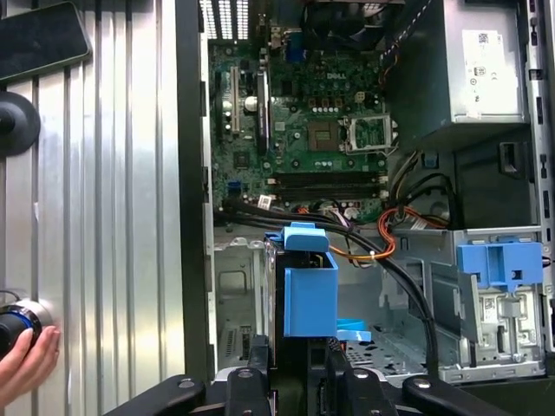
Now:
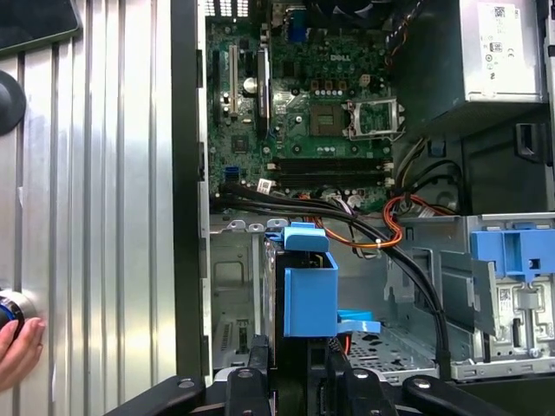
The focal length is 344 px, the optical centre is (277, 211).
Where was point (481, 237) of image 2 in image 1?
[466, 251]
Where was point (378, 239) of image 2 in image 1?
[372, 251]
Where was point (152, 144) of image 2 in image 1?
[158, 160]
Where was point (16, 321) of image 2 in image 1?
[31, 330]
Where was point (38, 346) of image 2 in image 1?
[55, 352]
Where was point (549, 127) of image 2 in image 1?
[530, 146]
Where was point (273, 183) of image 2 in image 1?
[273, 197]
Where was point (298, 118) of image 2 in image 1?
[297, 134]
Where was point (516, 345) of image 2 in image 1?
[500, 350]
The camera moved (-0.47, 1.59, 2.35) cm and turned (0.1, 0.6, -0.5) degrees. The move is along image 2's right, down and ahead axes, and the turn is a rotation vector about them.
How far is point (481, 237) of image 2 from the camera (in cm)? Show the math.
Match in image 1: (466, 251)
Lens distortion: small
Without the rotation = (466, 251) rotated by (-0.1, -0.6, 0.5) degrees = (461, 253)
Disparity in x = 461 − 481 = -20 px
Pixels from centre = 461 − 277 = 184 px
Depth = (focal length × move right − pixels from centre × move ahead) / disparity = (344 × (-0.47) − 184 × 2.35) / (-20) = (-161.68 − 432.4) / (-20) = -594.08 / (-20) = 29.7 cm
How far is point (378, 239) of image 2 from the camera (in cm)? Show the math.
Match in image 1: (372, 251)
Lens distortion: small
Without the rotation = (372, 251) rotated by (-0.1, -0.6, 0.5) degrees = (368, 252)
Disparity in y = 252 − 239 = 13 px
Pixels from centre = 252 − 211 = 41 px
Depth = (focal length × move down − pixels from centre × move ahead) / disparity = (344 × 1.59 − 41 × 2.35) / 13 = (546.96 − 96.35) / 13 = 450.61 / 13 = 34.7 cm
